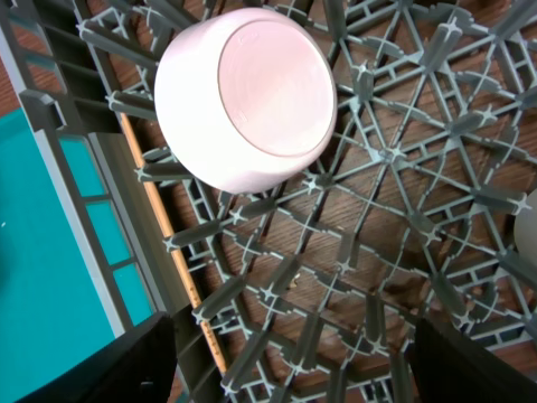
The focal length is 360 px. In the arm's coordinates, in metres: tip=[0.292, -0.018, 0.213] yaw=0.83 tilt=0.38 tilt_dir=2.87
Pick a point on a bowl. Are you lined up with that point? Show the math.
Bowl: at (246, 95)
Spot straight below the gripper: (339, 218)
Offset right in the picture ~ -0.047 m
Offset up in the picture ~ 0.082 m
Picture right, in the arm's axes = (cos(yaw), sin(yaw)) = (cos(0.83), sin(0.83)) = (0.675, 0.738)
Picture up, in the arm's axes = (-sin(yaw), cos(yaw)) = (-0.738, 0.675)
Move = offset right * picture right + offset up * picture up = -0.047 * (0.675, 0.738) + 0.082 * (-0.738, 0.675) = (-0.092, 0.021) m
Target = tip + move = (0.292, -0.018) + (-0.092, 0.021) = (0.200, 0.003) m
Length of the move = sqrt((-0.092)**2 + 0.021**2) = 0.094 m
Lined up (within 0.02 m)? 0.094 >= 0.02, so no
